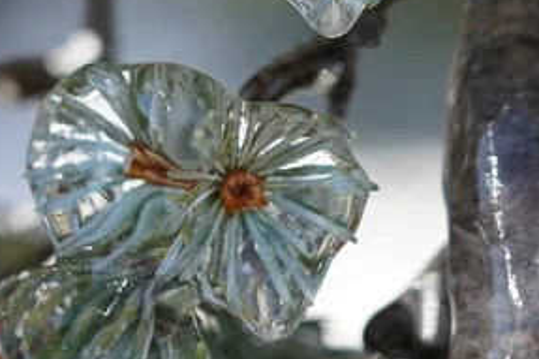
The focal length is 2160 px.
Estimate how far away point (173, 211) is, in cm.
32.3
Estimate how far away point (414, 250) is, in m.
0.606
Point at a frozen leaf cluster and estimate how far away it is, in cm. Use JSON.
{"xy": [164, 301], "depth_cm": 34.0}
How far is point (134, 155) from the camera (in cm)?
32.5
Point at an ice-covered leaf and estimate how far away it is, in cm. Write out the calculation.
Pixel: (194, 188)
Endpoints: (32, 136), (352, 237)
Span in the image = √((352 - 32)² + (237 - 136)²) = 336 px
True span ≈ 5.0 cm
Distance = focal length · true span / span in the image = 2160 · 5.0 / 336 = 32.1 cm
